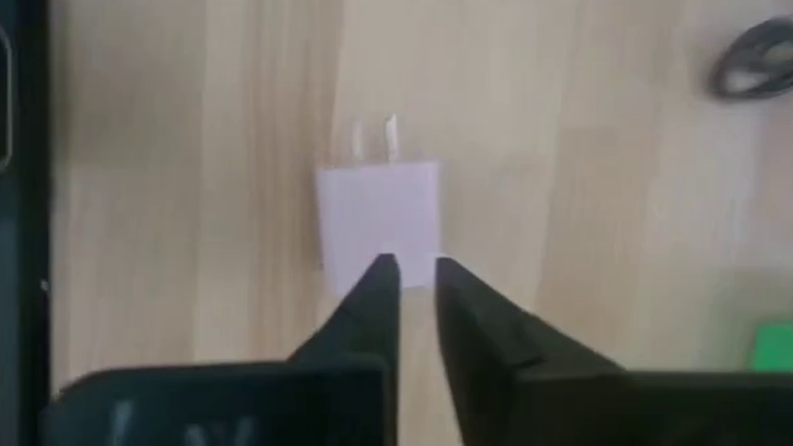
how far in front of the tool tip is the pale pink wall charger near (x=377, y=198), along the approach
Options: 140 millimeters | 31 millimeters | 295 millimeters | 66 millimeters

66 millimeters

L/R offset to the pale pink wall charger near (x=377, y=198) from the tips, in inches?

left: 0.5 inches

